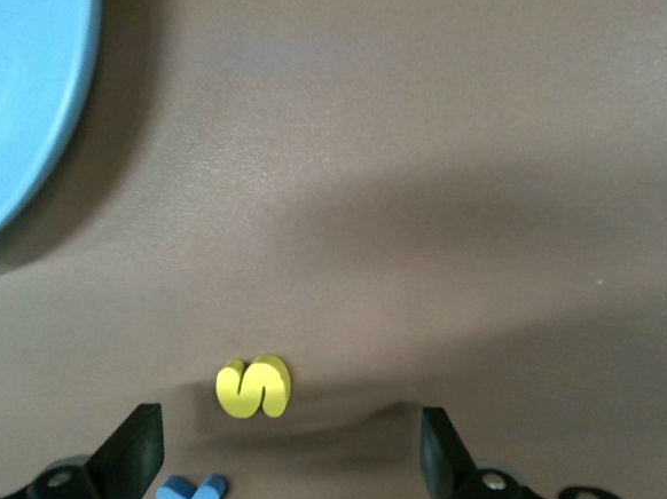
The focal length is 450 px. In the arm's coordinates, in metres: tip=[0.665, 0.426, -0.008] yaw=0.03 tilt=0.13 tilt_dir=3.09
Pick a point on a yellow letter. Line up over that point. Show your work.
Yellow letter: at (265, 385)
Where the gripper would land: (295, 417)
Offset right in the picture ~ -0.007 m
Offset up in the picture ~ 0.018 m
Picture right, in the arm's axes = (cos(yaw), sin(yaw)) = (cos(0.03), sin(0.03)) = (1.000, 0.030)
Picture up, in the arm's axes = (-sin(yaw), cos(yaw)) = (-0.030, 1.000)
Move = offset right * picture right + offset up * picture up = -0.007 * (1.000, 0.030) + 0.018 * (-0.030, 1.000) = (-0.008, 0.018) m
New position = tip + move = (0.665, 0.426) + (-0.008, 0.018) = (0.657, 0.444) m
Length of the move = sqrt((-0.008)**2 + 0.018**2) = 0.01970 m
Lined up already (within 0.02 m)? 0.01970 < 0.02, so yes
